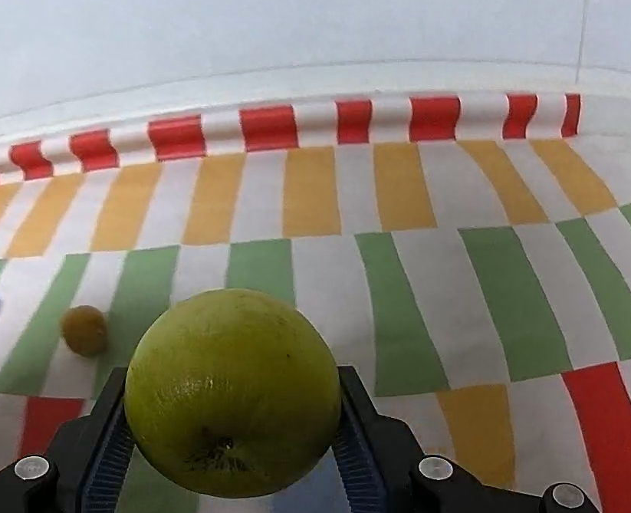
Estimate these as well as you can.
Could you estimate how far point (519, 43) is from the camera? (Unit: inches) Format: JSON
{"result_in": 13.8}
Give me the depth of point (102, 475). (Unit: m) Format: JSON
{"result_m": 0.077}
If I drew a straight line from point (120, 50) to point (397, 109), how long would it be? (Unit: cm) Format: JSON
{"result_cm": 22.7}
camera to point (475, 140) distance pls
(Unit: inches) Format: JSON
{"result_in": 15.0}
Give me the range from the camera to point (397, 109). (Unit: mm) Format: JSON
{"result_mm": 360}
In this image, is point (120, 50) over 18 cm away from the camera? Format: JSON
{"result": true}
